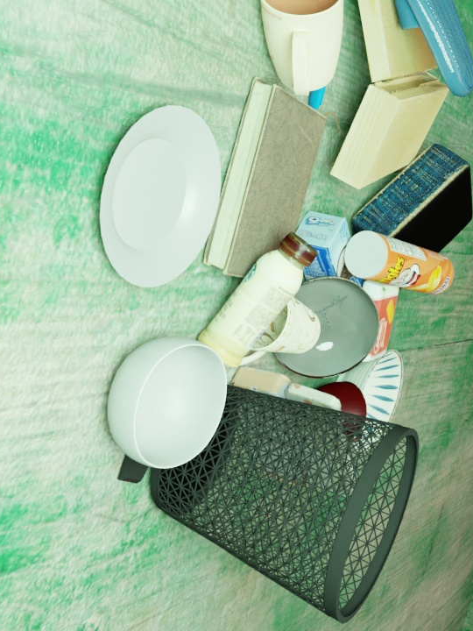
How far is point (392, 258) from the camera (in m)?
1.09
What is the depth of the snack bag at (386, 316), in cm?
115.8
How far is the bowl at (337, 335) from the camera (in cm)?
106.9
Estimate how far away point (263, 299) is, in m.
0.86
